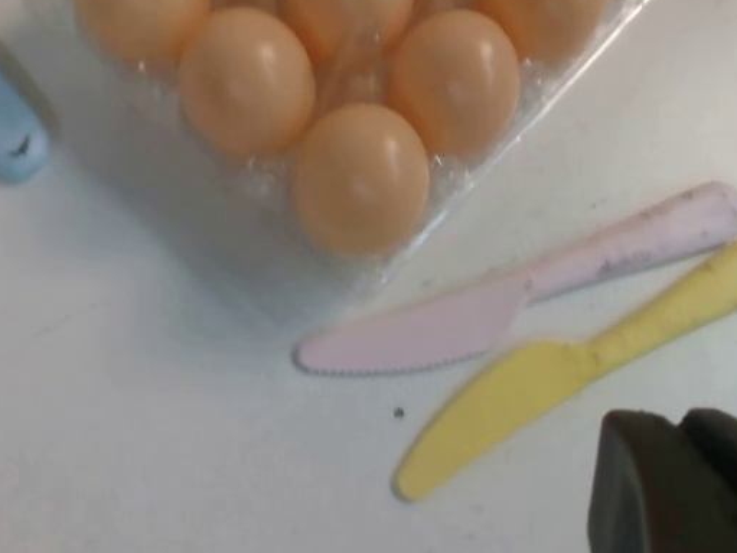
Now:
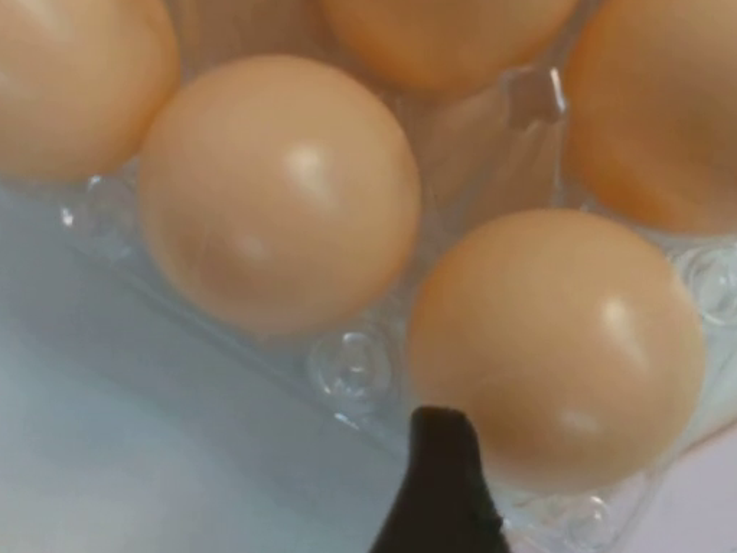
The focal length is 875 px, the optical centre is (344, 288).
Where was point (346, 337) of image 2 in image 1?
[265, 173]
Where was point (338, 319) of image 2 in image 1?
[264, 141]
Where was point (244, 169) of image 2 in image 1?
[238, 50]
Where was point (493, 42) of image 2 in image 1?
[360, 35]
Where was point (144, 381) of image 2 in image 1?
[143, 204]
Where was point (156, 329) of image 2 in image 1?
[156, 178]
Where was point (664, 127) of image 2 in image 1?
[426, 78]
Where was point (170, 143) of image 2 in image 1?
[205, 38]
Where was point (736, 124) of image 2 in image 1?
[454, 79]
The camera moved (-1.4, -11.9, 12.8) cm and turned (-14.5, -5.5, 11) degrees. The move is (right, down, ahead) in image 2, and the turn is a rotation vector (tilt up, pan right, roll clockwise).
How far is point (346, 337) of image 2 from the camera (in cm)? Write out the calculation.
Same point in image 1: (265, 173)
Lens distortion: small
Corrected for the turn = (265, 173) rotated by (14.5, 5.5, -11) degrees = (303, -52)
Parallax in y = -52 − 337 = -389 px
Pixels from centre = -52 − 288 = -340 px
Depth = (focal length × move down − pixels from centre × move ahead) / parallax = (875 × (-11.9) − (-340) × 12.8) / (-389) = (-10412.5 − (-4352)) / (-389) = -6060.5 / (-389) = 15.6 cm
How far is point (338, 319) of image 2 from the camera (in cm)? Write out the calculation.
Same point in image 1: (264, 141)
Lens distortion: small
Corrected for the turn = (264, 141) rotated by (14.5, 5.5, -11) degrees = (294, -88)
Parallax in y = -88 − 319 = -407 px
Pixels from centre = -88 − 288 = -376 px
Depth = (focal length × move down − pixels from centre × move ahead) / parallax = (875 × (-11.9) − (-376) × 12.8) / (-407) = (-10412.5 − (-4812.8)) / (-407) = -5599.7 / (-407) = 13.8 cm
